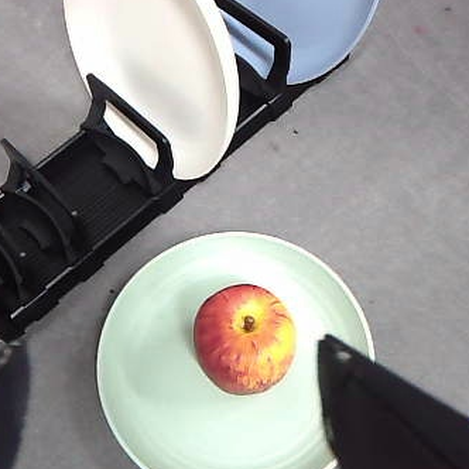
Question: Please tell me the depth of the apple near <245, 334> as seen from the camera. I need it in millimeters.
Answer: The apple near <245, 334> sits about 424mm away.

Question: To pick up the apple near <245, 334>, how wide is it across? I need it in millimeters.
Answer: I'd put it at 67mm.

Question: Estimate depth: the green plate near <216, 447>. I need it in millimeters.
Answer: Somewhere near 455mm.

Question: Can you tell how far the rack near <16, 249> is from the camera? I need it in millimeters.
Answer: 541mm, roughly.

